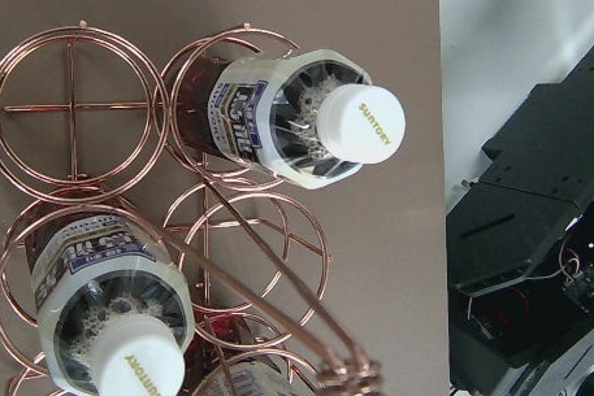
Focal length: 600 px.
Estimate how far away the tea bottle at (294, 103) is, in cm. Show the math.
Actual size ~ 5.6 cm
Opposite edges: (271, 171), (313, 51)
Apparent size = sqrt((313 - 271)**2 + (171 - 51)**2) = 127 px
Distance = focal length * actual size / apparent size = 600 * 5.6 / 127 = 26.5 cm
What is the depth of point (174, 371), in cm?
21.1
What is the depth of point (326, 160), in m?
0.257
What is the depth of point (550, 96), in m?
0.620
